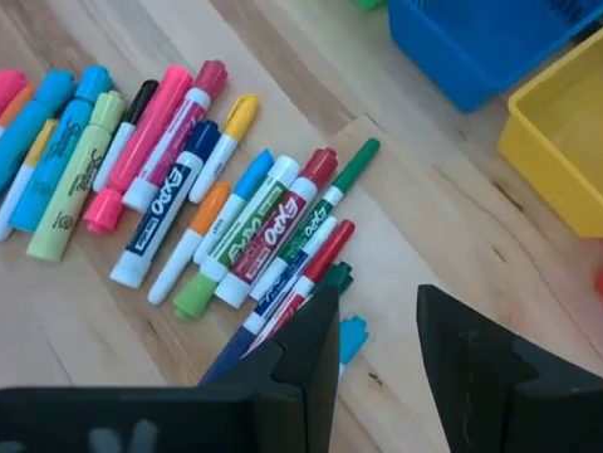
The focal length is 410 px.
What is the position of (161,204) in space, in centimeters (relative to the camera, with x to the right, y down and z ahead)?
(-8.8, -1.4, 26.9)

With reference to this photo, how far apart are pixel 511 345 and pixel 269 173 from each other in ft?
0.734

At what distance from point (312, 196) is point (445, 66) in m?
0.128

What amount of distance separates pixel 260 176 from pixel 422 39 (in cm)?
14.6

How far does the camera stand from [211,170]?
28.2 centimetres

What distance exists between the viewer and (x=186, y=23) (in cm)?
32.7

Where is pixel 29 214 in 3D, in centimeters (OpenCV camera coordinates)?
(-17.0, -0.7, 27.2)

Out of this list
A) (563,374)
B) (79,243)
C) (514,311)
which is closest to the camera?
(563,374)

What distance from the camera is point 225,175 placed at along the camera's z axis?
0.291m

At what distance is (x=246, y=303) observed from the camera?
0.266 m

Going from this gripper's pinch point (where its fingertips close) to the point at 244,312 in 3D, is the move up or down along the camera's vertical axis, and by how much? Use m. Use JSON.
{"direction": "down", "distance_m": 0.036}

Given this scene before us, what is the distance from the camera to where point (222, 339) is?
261 mm

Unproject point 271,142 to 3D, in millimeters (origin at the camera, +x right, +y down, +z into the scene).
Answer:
(-20, -60, 297)

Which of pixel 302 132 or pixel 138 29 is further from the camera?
pixel 138 29

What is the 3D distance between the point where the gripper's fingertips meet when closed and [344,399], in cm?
16.5

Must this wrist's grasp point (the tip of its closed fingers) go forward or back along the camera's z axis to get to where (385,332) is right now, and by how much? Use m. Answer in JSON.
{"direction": "forward", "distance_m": 0.150}

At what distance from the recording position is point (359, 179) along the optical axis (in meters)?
0.287

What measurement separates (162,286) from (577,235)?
282 millimetres

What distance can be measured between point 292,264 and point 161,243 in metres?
0.088

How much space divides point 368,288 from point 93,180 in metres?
0.196

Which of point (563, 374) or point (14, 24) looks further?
point (14, 24)

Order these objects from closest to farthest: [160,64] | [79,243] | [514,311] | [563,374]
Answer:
[563,374] < [514,311] < [79,243] < [160,64]

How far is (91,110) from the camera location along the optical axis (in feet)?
0.964

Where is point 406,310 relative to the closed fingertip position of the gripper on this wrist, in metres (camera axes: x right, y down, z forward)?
(0.048, 0.036, 0.154)

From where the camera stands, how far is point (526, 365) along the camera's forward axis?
60 mm

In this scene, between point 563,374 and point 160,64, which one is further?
point 160,64

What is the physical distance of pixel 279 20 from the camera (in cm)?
32.6
